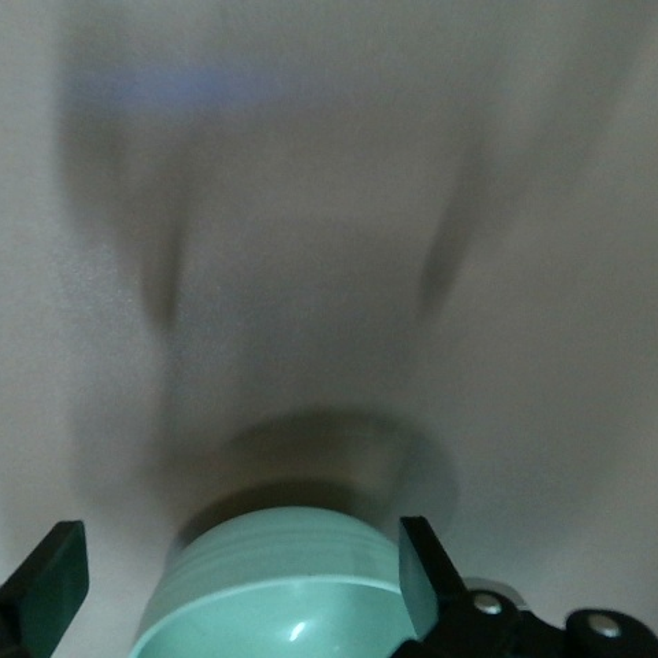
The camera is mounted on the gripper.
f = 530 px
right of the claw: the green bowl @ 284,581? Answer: Yes.
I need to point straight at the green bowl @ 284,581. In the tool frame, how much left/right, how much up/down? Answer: 0.012 m right and 0.028 m down.
